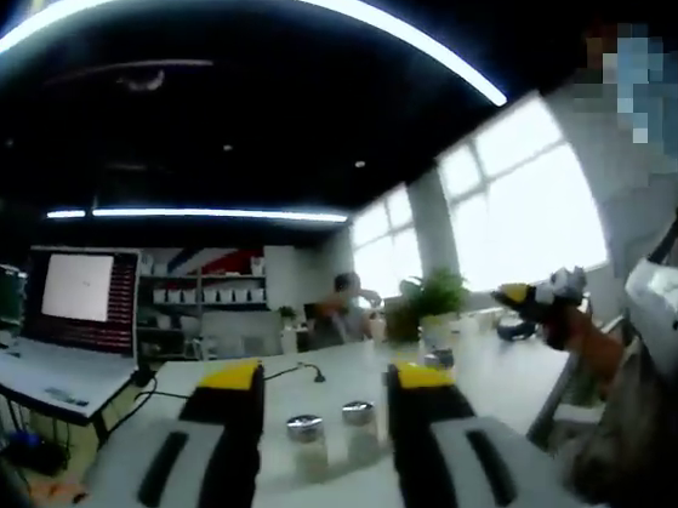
which is deeper point column 453, row 167 or point column 479, row 96 -> Point column 453, row 167
Depth of point column 265, row 287 from the viewer? [feet] -> Approximately 17.6 ft
How far does the camera sit from point column 368, row 274? [feet] -> Approximately 15.3 ft
Which has more distance from the camera: point column 311, row 201 or point column 351, row 462? -> Point column 311, row 201
Let me know the depth of point column 490, row 91. [feet] -> Approximately 5.5 ft
